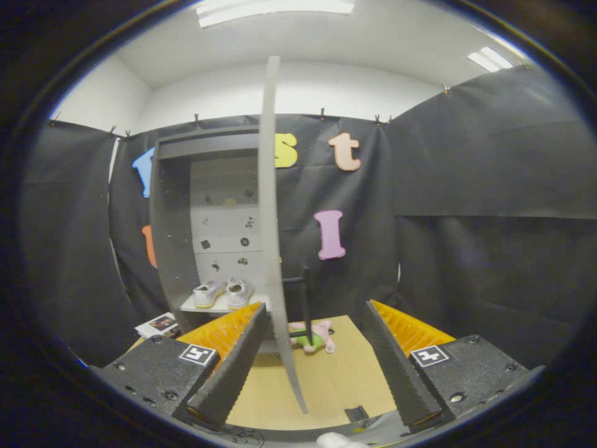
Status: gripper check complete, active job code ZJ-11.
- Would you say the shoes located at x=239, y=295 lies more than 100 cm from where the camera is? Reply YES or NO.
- NO.
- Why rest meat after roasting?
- Resting lets the juices settle back through the meat, so less runs out when it is cut.
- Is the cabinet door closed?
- No, it's open.
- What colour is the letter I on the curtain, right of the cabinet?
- The letter I is light purple.
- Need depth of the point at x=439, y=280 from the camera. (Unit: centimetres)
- Roughly 88.3 cm.
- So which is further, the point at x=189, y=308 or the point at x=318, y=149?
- The point at x=318, y=149.
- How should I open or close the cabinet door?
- Hold it by its handle and swing it slowly so that it doesn't hit anything on the table.
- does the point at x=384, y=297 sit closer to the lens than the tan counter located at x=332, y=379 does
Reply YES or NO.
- NO.
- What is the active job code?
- The active job code is ZJ-11.
